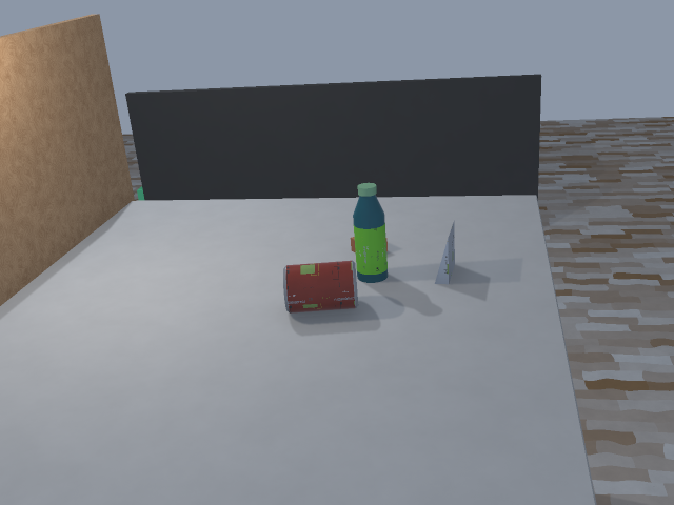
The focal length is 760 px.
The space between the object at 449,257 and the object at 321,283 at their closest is 13 cm.
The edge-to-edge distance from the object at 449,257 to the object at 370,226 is 8 cm.
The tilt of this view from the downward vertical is 67°.
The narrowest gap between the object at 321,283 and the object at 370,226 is 5 cm.
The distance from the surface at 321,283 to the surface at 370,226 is 14 cm.
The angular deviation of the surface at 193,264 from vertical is 90°.
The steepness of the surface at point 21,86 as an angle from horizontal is 90°.
